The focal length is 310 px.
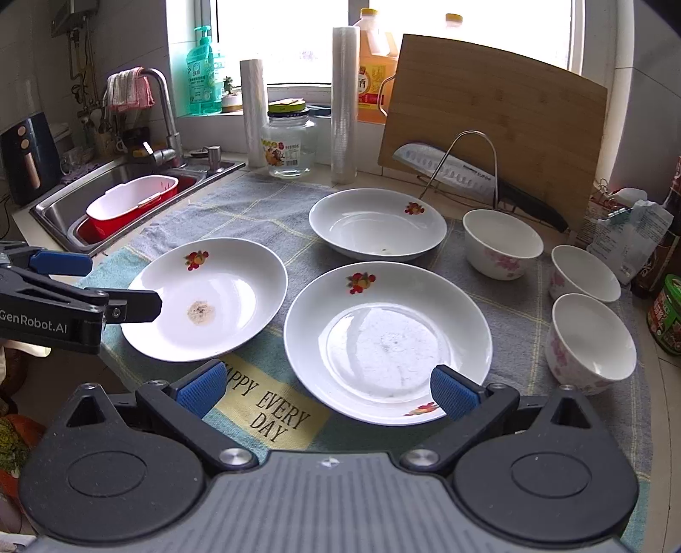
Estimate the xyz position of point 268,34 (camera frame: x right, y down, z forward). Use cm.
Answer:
(-16.8, -70.8, 64.4)

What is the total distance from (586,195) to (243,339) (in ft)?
1.669

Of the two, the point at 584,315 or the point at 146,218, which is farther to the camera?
the point at 146,218

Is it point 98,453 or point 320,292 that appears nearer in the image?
point 98,453

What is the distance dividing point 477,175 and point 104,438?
1.646 feet

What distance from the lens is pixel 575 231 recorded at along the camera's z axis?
0.371m

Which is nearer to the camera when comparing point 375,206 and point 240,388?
point 240,388

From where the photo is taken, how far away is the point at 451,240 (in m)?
0.424

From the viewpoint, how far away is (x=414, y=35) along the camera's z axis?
386 mm

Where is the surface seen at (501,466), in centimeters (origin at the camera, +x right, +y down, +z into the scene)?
(3.3, 3.4, 4.8)

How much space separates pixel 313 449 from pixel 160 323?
0.205 meters

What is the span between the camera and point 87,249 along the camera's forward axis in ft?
1.474

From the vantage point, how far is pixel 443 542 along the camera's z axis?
34 millimetres

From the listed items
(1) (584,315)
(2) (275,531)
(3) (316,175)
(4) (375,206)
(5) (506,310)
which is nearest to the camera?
(2) (275,531)

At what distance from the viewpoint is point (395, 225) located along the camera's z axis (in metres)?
0.438

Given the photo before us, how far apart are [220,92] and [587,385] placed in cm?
99.1

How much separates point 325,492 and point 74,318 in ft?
0.373

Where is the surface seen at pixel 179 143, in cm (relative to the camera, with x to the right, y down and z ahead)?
(-38.4, -38.0, 68.3)

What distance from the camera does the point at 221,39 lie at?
0.696 metres

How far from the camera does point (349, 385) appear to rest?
9.93 inches

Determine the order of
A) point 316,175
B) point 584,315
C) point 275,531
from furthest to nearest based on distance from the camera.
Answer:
point 316,175 > point 584,315 > point 275,531

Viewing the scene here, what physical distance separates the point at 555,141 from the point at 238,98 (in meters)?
0.748

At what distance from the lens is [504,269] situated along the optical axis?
327mm
